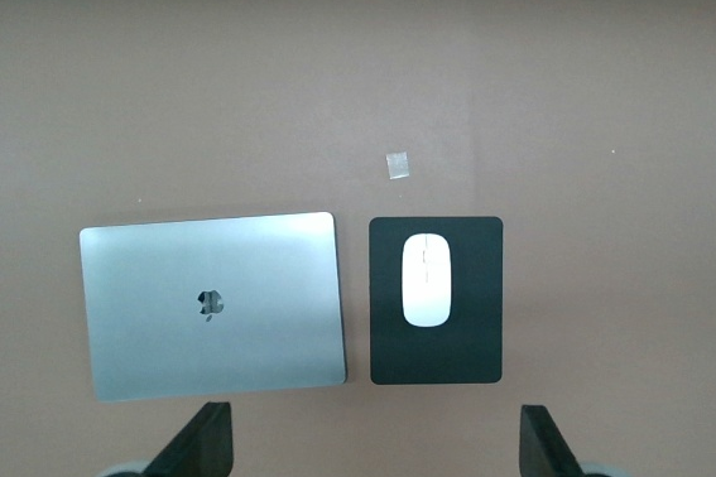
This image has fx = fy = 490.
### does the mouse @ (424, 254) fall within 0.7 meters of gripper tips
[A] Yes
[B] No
A

